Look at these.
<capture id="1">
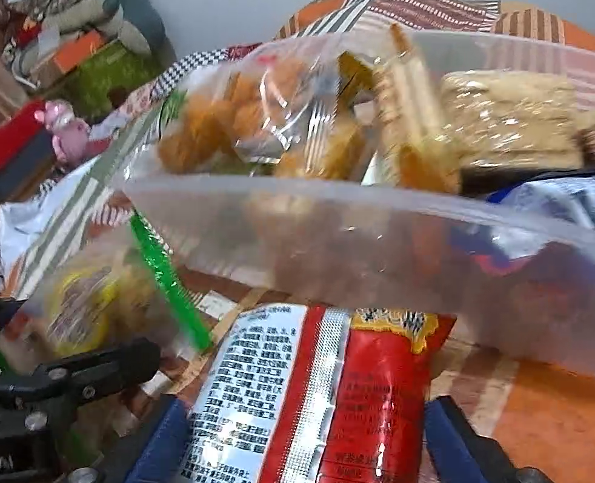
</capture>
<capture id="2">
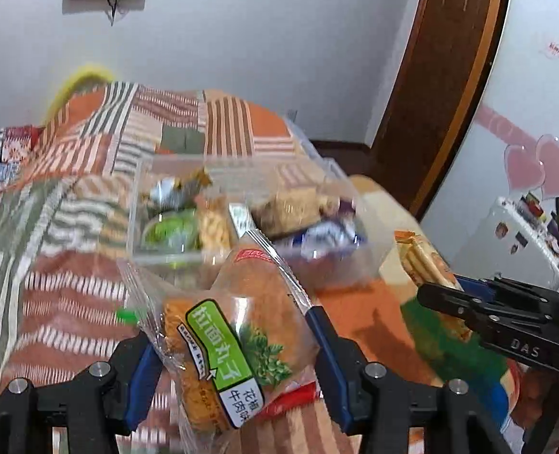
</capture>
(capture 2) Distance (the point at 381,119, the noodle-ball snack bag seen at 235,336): 252.8 centimetres
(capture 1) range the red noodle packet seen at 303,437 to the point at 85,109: 163.7 centimetres
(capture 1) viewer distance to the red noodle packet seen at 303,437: 9.2 centimetres
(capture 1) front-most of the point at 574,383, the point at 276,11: the point at 574,383
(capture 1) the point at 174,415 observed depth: 9.5 centimetres
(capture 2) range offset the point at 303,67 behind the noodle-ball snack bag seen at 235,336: 163.1 centimetres
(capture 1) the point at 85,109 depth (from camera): 132.1 centimetres
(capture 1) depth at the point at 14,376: 9.0 centimetres
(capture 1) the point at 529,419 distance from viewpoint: 10.0 centimetres
